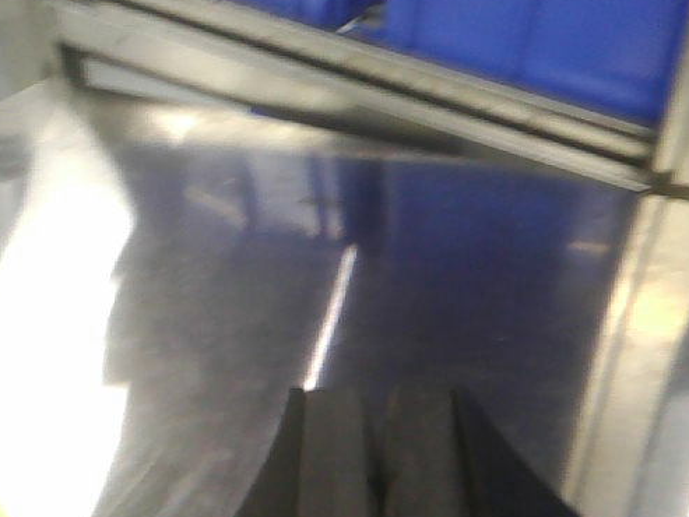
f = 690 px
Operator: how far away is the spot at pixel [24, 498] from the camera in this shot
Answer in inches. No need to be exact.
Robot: 12 in.
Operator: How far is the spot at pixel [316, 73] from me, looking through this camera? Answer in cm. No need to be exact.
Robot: 63 cm.
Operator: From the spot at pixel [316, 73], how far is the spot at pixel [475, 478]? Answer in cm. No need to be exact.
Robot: 59 cm.
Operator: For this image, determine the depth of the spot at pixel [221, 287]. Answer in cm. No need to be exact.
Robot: 43 cm.
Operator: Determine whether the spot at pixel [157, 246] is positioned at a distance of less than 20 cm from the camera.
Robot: No.
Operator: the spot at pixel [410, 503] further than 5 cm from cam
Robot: Yes.
